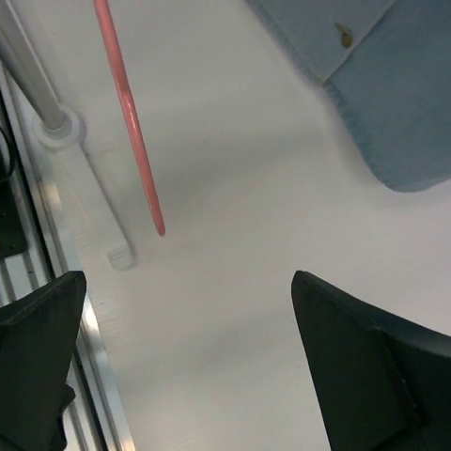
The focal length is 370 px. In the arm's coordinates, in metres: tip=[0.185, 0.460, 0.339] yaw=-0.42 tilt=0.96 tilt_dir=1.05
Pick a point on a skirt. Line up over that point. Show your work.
Skirt: at (395, 85)
Going straight down, the gripper lands at: (157, 265)
Offset right in the image ≈ 0.270 m
Offset up in the image ≈ 0.206 m
Image right, in the arm's axes = (cos(yaw), sin(yaw)) = (cos(-0.42), sin(-0.42)) = (0.913, -0.408)
Image up, in the arm's axes = (-sin(yaw), cos(yaw)) = (0.408, 0.913)
Move = offset right × image right + offset up × image up = 0.270 × (0.913, -0.408) + 0.206 × (0.408, 0.913) = (0.331, 0.078) m
Target = tip + move = (0.185, 0.460) + (0.331, 0.078) = (0.516, 0.538) m
Distance to move = √(0.331² + 0.078²) = 0.340 m
Lined up to begin with (within 0.02 m)? 0.340 ≥ 0.02, so no
